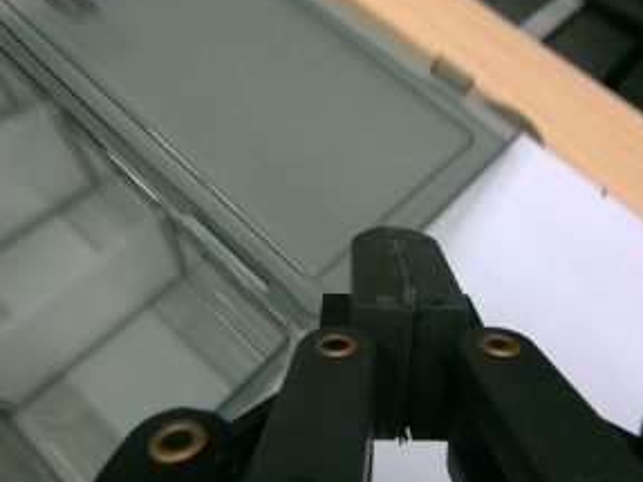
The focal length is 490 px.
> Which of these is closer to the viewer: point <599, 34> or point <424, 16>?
Going with point <424, 16>.
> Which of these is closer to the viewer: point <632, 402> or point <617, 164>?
Going with point <632, 402>.
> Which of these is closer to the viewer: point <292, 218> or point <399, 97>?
Going with point <292, 218>.
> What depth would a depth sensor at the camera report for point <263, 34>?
Depth: 224 mm.
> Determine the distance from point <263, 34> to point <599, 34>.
Just about 1441 mm.
